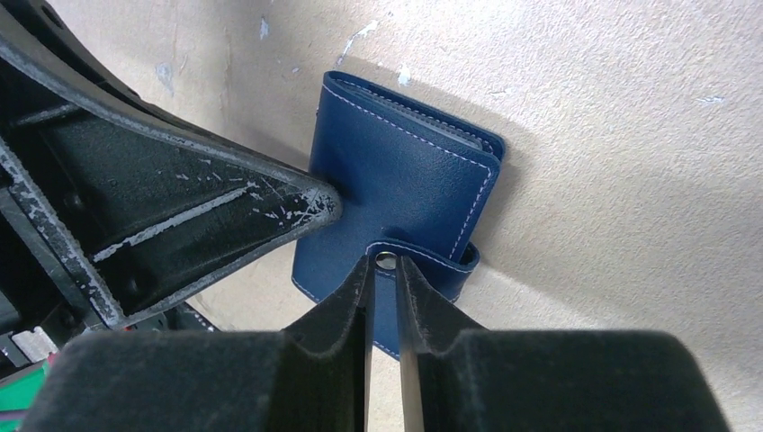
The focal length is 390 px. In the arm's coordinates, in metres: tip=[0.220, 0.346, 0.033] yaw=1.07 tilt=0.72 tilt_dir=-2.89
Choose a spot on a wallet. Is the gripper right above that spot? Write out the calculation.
Wallet: pixel (408, 161)
Spot straight below the gripper: (414, 239)
Error right in the picture ≈ 0.007 m
Error up in the picture ≈ 0.039 m
Picture right, in the arm's axes = (cos(yaw), sin(yaw)) = (cos(1.07), sin(1.07)) = (0.480, 0.877)
Picture up, in the arm's axes = (-sin(yaw), cos(yaw)) = (-0.877, 0.480)
Move = error right × picture right + error up × picture up = 0.007 × (0.480, 0.877) + 0.039 × (-0.877, 0.480) = (-0.031, 0.025) m
Target = tip + move = (0.220, 0.346) + (-0.031, 0.025) = (0.189, 0.371) m
Distance to move = √((-0.031)² + 0.025²) = 0.040 m
Lined up (within 0.02 m)? 0.040 ≥ 0.02, so no
